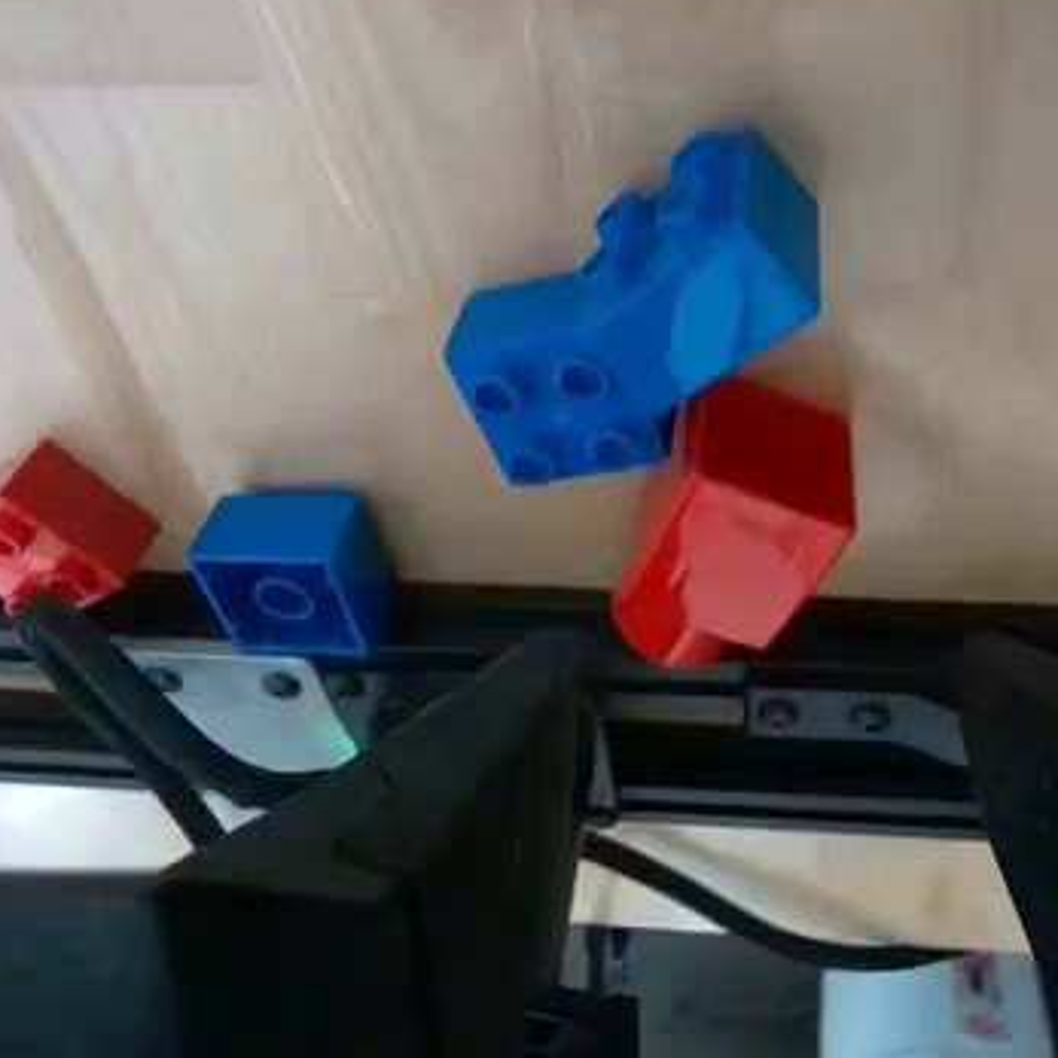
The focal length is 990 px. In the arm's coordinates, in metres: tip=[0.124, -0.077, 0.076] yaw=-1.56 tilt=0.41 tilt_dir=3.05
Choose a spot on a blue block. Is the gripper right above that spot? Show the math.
Blue block: at (288, 553)
Going straight down, the gripper lands at: (759, 281)
Offset right in the image ≈ -0.095 m
Offset up in the image ≈ -0.056 m
Image right, in the arm's axes = (cos(yaw), sin(yaw)) = (cos(-1.56), sin(-1.56)) = (0.011, -1.000)
Image up, in the arm's axes = (-sin(yaw), cos(yaw)) = (1.000, 0.011)
Move = offset right × image right + offset up × image up = -0.095 × (0.011, -1.000) + (-0.056) × (1.000, 0.011) = (-0.057, 0.094) m
Goal = tip + move = (0.124, -0.077) + (-0.057, 0.094) = (0.067, 0.017) m
Distance to move = √((-0.057)² + 0.094²) = 0.110 m
Lined up (within 0.02 m)? 0.110 ≥ 0.02, so no
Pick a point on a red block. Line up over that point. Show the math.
Red block: at (748, 504)
Going straight down, the gripper lands at: (759, 281)
Offset right in the image ≈ -0.001 m
Offset up in the image ≈ -0.027 m
Image right, in the arm's axes = (cos(yaw), sin(yaw)) = (cos(-1.56), sin(-1.56)) = (0.011, -1.000)
Image up, in the arm's axes = (-sin(yaw), cos(yaw)) = (1.000, 0.011)
Move = offset right × image right + offset up × image up = -0.001 × (0.011, -1.000) + (-0.027) × (1.000, 0.011) = (-0.027, 0.001) m
Goal = tip + move = (0.124, -0.077) + (-0.027, 0.001) = (0.097, -0.076) m
Distance to move = √((-0.027)² + 0.001²) = 0.027 m
Lined up before the move (within 0.02 m)? 0.027 ≥ 0.02, so no
